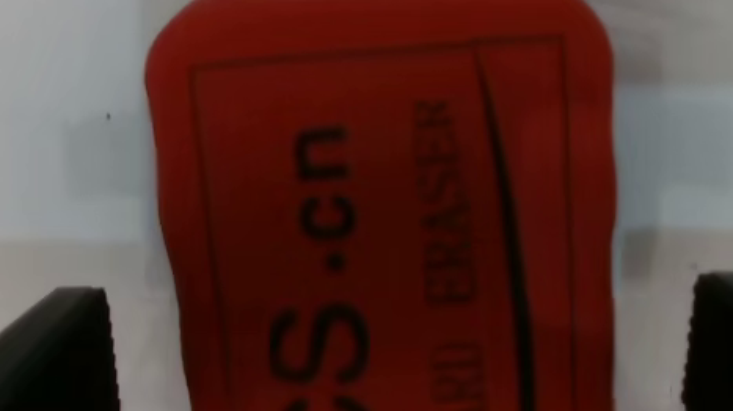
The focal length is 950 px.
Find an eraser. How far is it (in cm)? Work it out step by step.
Pixel: (379, 214)
Edges: (159, 207), (614, 207)
Size in pixels = 614 − 159 = 455 px
Real size ≈ 5.7 cm
Depth = focal length × real size / size in pixels = 950 × 5.7 / 455 = 11.9 cm
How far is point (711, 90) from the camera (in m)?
0.139
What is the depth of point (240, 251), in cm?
11.9
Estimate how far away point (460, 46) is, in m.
0.115
